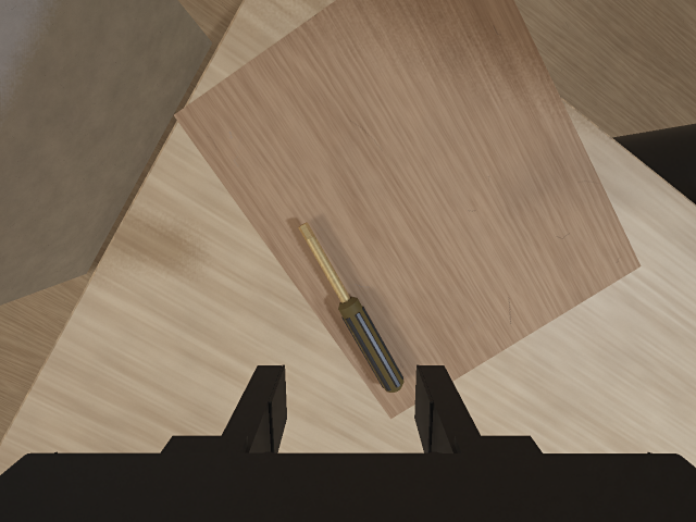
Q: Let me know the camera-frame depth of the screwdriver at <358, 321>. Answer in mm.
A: 249 mm
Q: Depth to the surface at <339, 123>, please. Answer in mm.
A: 238 mm
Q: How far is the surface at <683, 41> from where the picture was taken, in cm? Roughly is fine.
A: 103 cm
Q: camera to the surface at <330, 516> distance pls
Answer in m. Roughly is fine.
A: 0.06 m
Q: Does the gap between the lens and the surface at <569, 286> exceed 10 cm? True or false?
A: True
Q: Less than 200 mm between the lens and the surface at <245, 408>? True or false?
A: True
